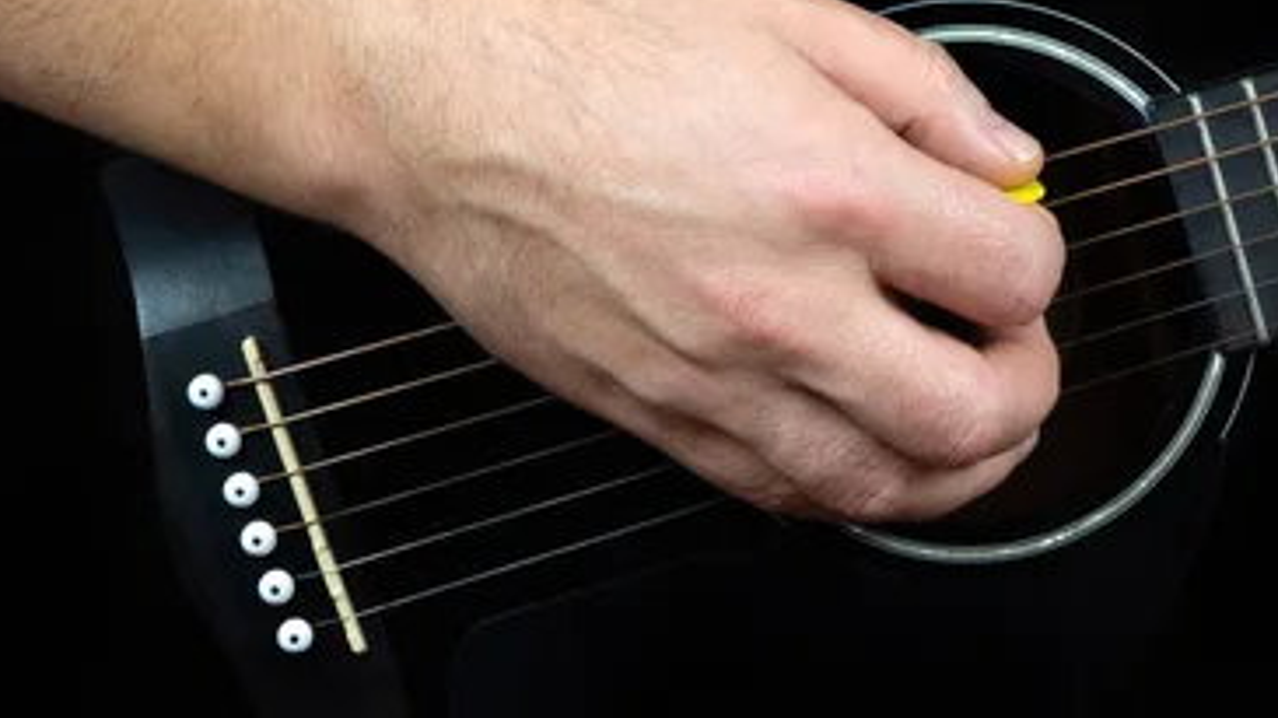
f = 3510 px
length estimate for the sound hole (centimetres): 9.1
